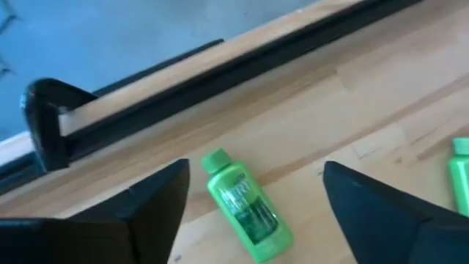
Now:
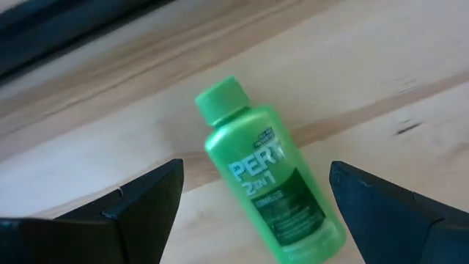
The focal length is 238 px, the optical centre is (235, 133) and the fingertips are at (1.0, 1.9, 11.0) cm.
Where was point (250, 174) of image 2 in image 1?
[233, 199]
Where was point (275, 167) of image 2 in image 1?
[246, 195]
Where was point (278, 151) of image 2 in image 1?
[248, 186]
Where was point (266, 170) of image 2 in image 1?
[241, 196]
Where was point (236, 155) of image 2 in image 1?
[225, 189]
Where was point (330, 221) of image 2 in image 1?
[281, 227]
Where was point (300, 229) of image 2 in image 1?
[264, 231]
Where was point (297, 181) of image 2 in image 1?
[260, 203]
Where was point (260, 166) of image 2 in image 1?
[238, 194]
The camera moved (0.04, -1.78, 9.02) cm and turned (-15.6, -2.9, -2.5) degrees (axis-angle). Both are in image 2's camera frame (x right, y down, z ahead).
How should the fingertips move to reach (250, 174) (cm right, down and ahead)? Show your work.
Match in image 1: (233, 199)
Lens distortion: small
With the camera's turn undone = (233, 199) rotated by (15.6, 2.9, 2.5) degrees = (244, 133)
Shift in y = 133 − 174 = -41 px
Pixels from centre = 133 − 133 = 0 px
Depth = (focal length × move down − pixels from centre × move ahead) / shift = (238 × (-1.78) − 0 × 9.02) / (-41) = (-423.64 − 0) / (-41) = -423.64 / (-41) = 10.3 cm
Right of the camera = (x − centre x) × depth / focal length = (250 − 235) × 10.3 / 238 = 0.6 cm
Down from the camera = (y − centre y) × depth / focal length = (174 − 133) × 10.3 / 238 = 1.8 cm
Offset = (right, down, depth) − fingertips = (0.6, 1.8, 10.3) − (1.0, 1.9, 11.0) = (-0.4, -0.1, -0.7) cm
Between the fingers? yes
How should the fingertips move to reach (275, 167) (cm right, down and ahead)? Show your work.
Match in image 1: (246, 195)
Lens distortion: small
With the camera's turn undone = (246, 195) rotated by (15.6, 2.9, 2.5) degrees = (256, 130)
Shift in y = 130 − 167 = -37 px
Pixels from centre = 130 − 133 = -3 px
Depth = (focal length × move down − pixels from centre × move ahead) / shift = (238 × (-1.78) − (-3) × 9.02) / (-37) = (-423.64 − (-27.06)) / (-37) = -396.58 / (-37) = 10.7 cm
Right of the camera = (x − centre x) × depth / focal length = (275 − 235) × 10.7 / 238 = 1.8 cm
Down from the camera = (y − centre y) × depth / focal length = (167 − 133) × 10.7 / 238 = 1.5 cm
Offset = (right, down, depth) − fingertips = (1.8, 1.5, 10.7) − (1.0, 1.9, 11.0) = (0.8, -0.4, -0.3) cm
Between the fingers? yes
